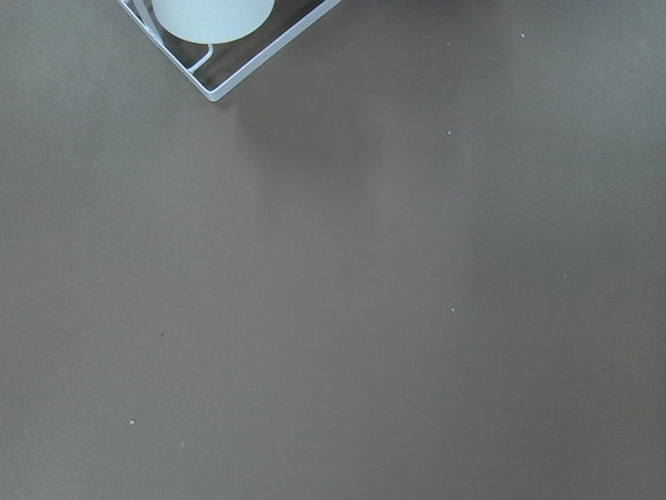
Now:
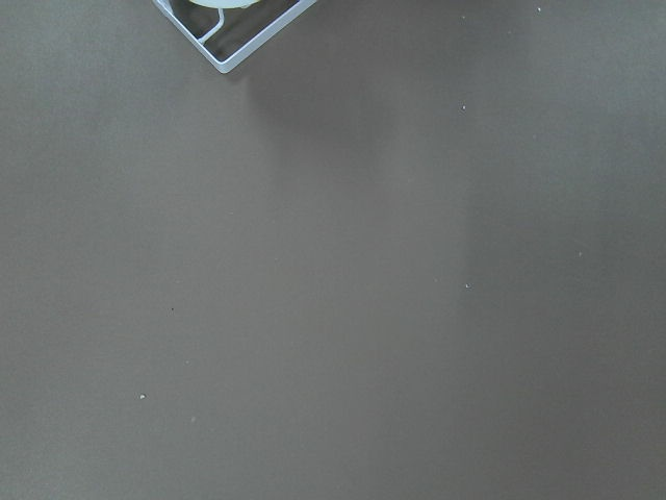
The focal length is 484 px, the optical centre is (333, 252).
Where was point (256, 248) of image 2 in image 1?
[245, 273]
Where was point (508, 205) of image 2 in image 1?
[493, 229]
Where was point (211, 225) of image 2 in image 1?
[201, 251]
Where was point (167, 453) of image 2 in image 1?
[156, 478]
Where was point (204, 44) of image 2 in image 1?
[194, 73]
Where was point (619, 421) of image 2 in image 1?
[605, 442]
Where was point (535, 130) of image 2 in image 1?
[519, 154]
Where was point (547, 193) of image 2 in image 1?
[532, 216]
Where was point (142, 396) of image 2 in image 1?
[131, 422]
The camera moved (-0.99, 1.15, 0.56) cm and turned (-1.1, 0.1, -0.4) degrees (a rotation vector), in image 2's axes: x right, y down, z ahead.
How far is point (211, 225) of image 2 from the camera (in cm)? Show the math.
Same point in image 1: (201, 251)
Lens distortion: small
Corrected for the turn = (201, 251) rotated by (1.1, -0.1, 0.4) degrees = (200, 241)
Disparity in y = 241 - 225 = 16 px
Pixels from centre = 241 - 252 = -11 px
Depth = (focal length * move down - pixels from centre * move ahead) / disparity = (484 * 1.15 - (-11) * 0.56) / 16 = (556.6 - (-6.16)) / 16 = 562.76 / 16 = 35.2 cm
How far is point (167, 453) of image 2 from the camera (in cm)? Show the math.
Same point in image 1: (156, 478)
Lens distortion: small
Corrected for the turn = (156, 478) rotated by (1.1, -0.1, 0.4) degrees = (155, 466)
Disparity in y = 466 - 453 = 13 px
Pixels from centre = 466 - 252 = 214 px
Depth = (focal length * move down - pixels from centre * move ahead) / disparity = (484 * 1.15 - 214 * 0.56) / 13 = (556.6 - 119.84) / 13 = 436.76 / 13 = 33.6 cm
